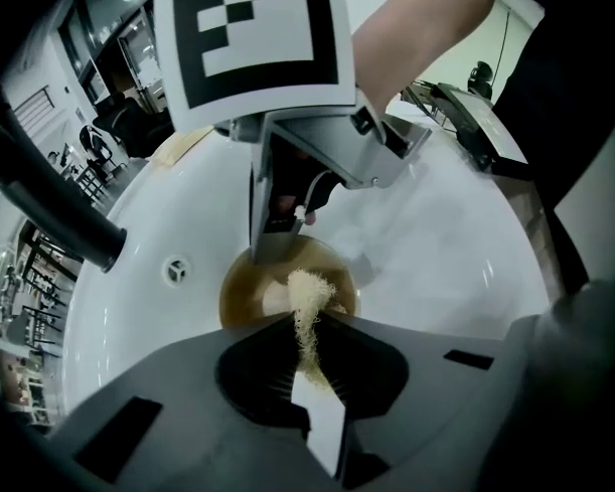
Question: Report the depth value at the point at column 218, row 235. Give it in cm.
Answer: 13.9 centimetres

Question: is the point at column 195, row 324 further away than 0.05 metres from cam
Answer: yes

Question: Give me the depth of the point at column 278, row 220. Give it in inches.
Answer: 4.4 inches

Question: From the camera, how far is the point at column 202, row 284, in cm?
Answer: 12.6 centimetres

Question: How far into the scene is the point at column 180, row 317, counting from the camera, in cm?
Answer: 10.0 centimetres

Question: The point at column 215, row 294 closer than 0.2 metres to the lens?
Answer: yes

